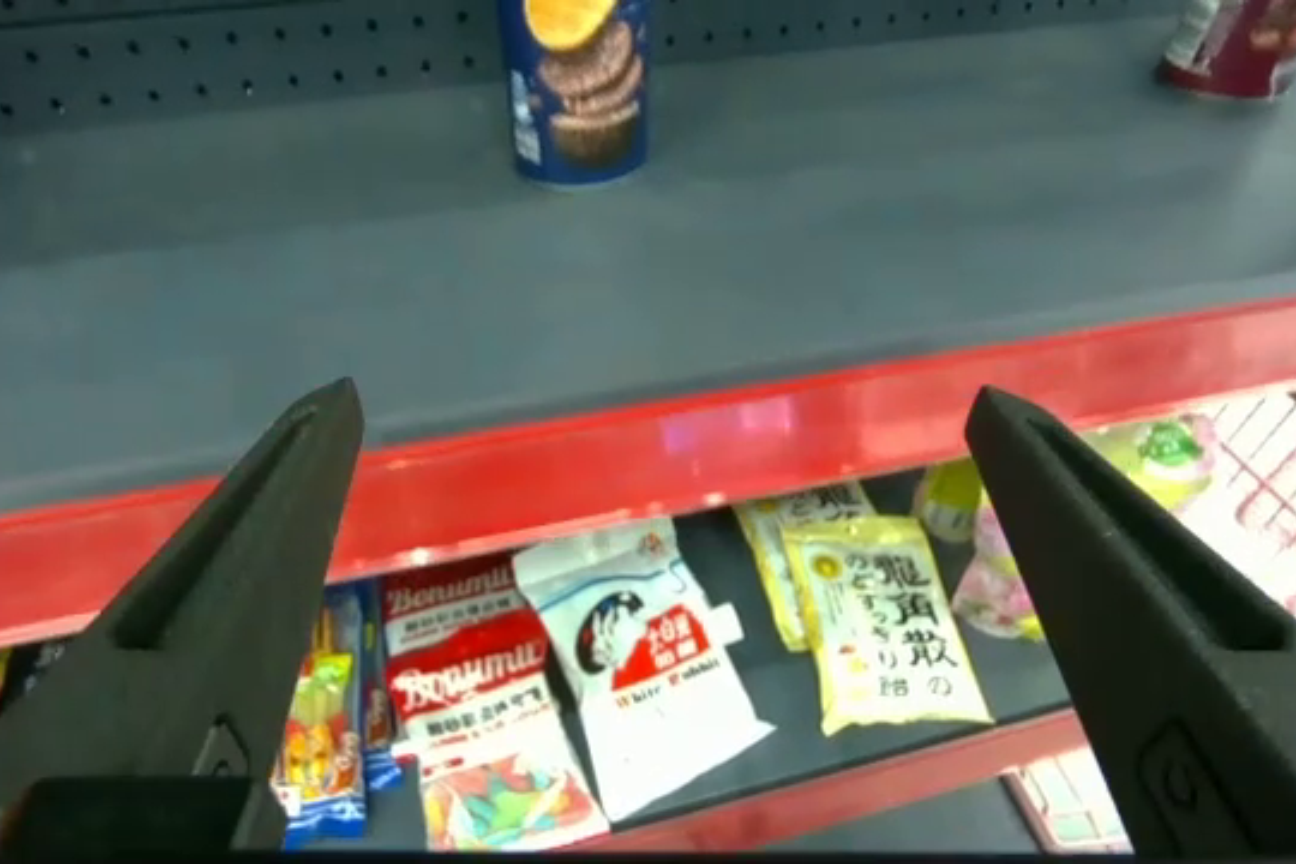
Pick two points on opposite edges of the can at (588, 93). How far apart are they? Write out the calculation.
Physical span ≈ 6.1 cm
Endpoints: (510, 93), (646, 93)
Span in pixels = 646 - 510 = 136 px
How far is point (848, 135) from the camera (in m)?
0.41
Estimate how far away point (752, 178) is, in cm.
37.2
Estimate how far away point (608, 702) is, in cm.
59.2
